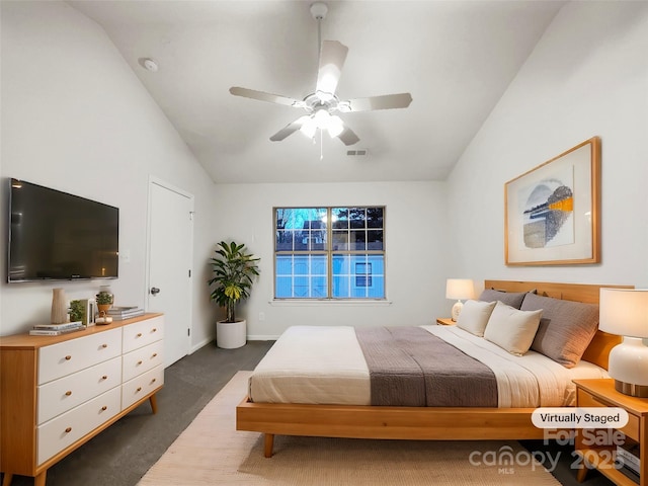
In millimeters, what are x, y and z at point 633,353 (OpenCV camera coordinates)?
(1540, 552, 1614)

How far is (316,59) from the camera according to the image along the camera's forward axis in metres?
2.97

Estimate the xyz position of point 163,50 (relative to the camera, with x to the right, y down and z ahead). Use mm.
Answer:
(-1437, -1728, 2904)

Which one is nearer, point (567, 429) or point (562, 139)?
point (567, 429)

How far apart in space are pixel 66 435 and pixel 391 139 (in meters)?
4.02

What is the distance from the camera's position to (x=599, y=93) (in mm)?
2176

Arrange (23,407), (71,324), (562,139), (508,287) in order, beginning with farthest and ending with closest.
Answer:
(508,287), (562,139), (71,324), (23,407)

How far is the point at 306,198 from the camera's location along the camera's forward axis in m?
5.13

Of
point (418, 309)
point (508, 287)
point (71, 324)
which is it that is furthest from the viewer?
point (418, 309)

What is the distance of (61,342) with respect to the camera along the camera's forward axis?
5.80 feet

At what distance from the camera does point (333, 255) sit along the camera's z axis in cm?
529

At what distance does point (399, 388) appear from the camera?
6.30 feet

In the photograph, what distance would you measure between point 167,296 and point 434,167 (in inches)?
155

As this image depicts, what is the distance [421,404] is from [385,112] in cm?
298

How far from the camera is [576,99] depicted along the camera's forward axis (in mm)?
2387

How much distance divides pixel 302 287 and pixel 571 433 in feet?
12.7

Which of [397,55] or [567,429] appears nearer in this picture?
[567,429]

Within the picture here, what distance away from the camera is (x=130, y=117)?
3076 millimetres

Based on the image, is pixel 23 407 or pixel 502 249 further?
pixel 502 249

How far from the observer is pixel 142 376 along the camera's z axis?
244cm

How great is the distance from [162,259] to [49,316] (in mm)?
1470

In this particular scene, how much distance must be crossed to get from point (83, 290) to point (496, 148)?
13.5 ft

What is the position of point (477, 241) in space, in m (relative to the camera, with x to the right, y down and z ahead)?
(1.89, -0.02, 3.99)
